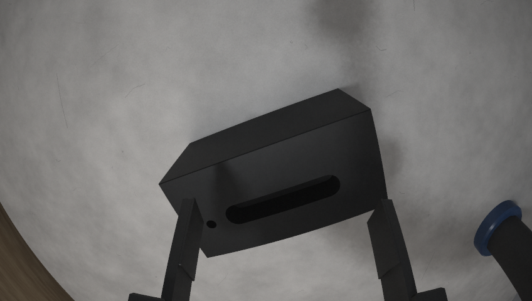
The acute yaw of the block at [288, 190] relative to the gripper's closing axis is 22 degrees.
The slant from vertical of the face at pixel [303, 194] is 0 degrees.
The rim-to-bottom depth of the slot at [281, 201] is 0.019 meters.
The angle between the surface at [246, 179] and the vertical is 90 degrees.
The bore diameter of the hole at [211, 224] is 0.007 meters.
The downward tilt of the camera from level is 67 degrees.
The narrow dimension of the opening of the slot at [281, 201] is 0.015 meters.
